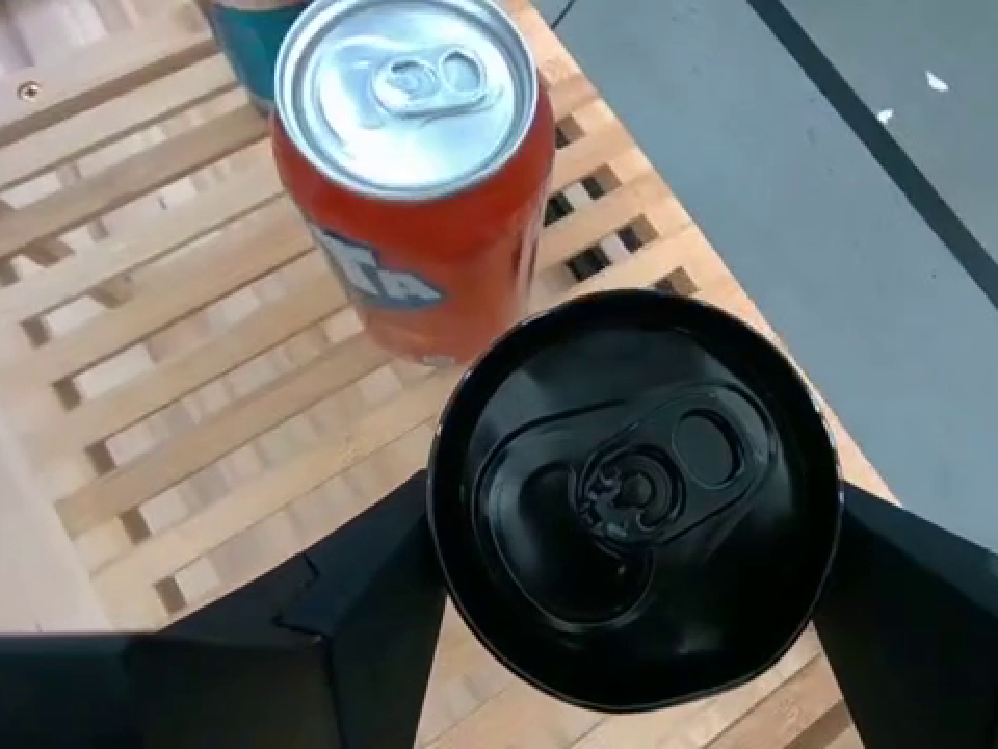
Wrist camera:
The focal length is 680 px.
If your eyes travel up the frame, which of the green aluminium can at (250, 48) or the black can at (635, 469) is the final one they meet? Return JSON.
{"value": "the green aluminium can"}
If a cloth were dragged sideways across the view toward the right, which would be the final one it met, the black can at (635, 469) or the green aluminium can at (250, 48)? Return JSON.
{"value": "the black can"}
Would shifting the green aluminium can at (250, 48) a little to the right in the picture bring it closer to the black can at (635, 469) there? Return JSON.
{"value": "yes"}
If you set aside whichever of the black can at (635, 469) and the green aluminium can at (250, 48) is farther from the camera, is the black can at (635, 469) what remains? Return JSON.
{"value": "yes"}
